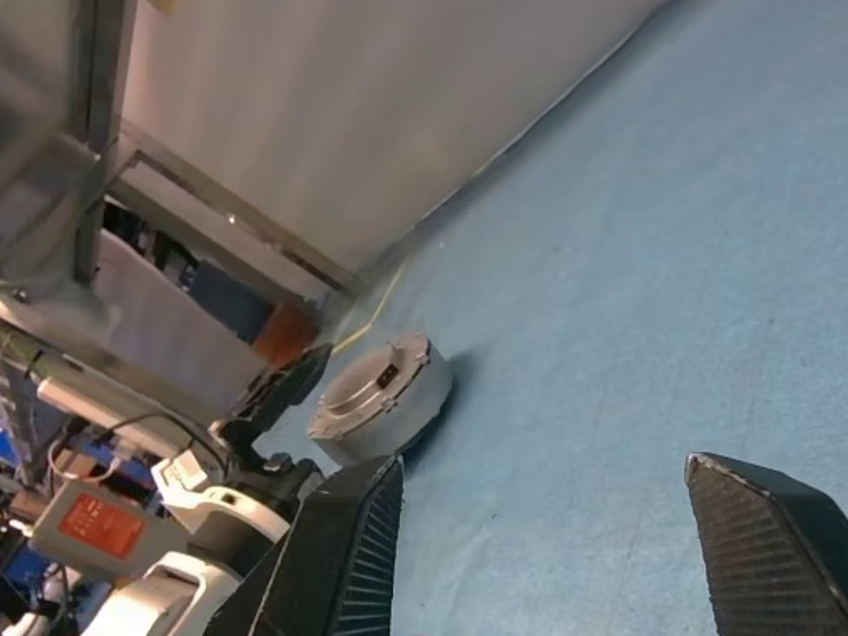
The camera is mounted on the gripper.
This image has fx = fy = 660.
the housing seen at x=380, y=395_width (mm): 100
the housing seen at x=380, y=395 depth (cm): 42.4
